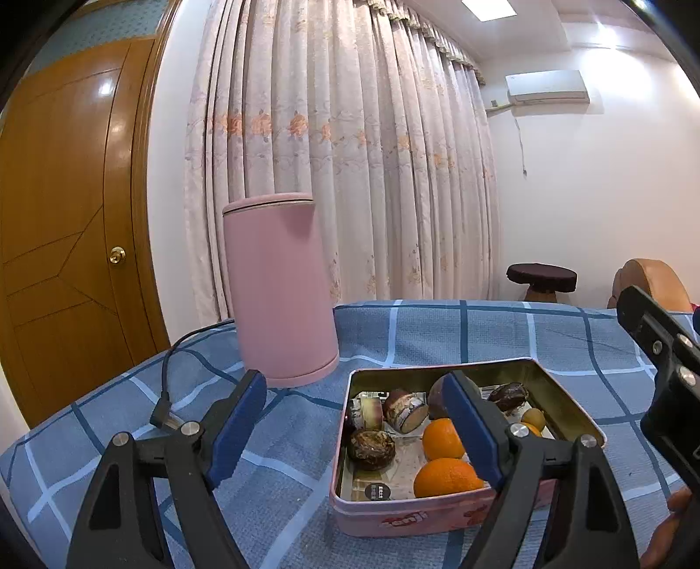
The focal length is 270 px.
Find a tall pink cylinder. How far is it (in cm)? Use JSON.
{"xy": [280, 288], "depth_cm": 29.2}
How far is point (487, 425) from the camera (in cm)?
7.2
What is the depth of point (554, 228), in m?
1.899
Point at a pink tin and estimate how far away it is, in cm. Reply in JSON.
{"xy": [437, 520], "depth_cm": 11.6}
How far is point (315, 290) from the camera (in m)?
0.320
